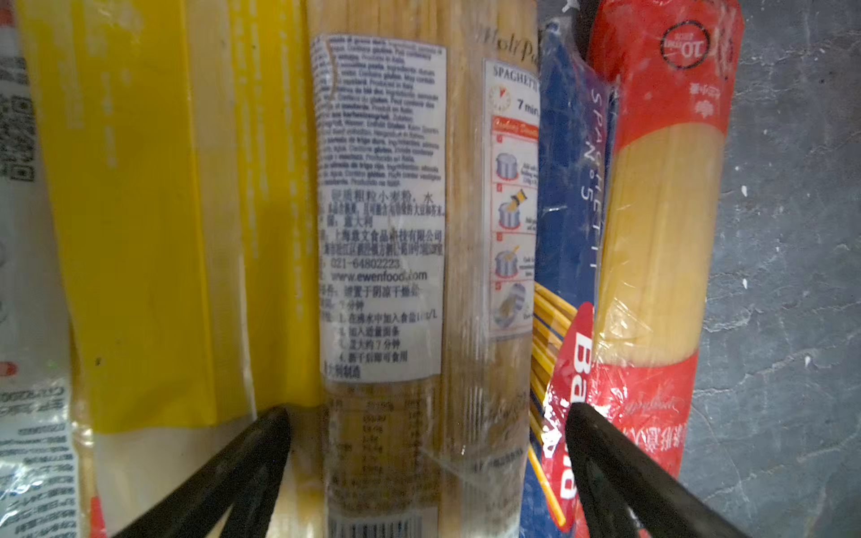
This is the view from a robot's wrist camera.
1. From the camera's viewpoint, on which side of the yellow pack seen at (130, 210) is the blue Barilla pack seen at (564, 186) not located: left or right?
left
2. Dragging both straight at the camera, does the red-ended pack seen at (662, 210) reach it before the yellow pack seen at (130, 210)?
no
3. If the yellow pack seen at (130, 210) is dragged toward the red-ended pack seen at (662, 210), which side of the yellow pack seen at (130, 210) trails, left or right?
left
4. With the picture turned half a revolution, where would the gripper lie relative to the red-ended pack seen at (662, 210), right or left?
right
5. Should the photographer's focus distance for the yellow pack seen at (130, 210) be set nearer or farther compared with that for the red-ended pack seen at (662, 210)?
nearer
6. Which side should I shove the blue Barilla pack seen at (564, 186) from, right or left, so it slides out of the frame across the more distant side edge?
right
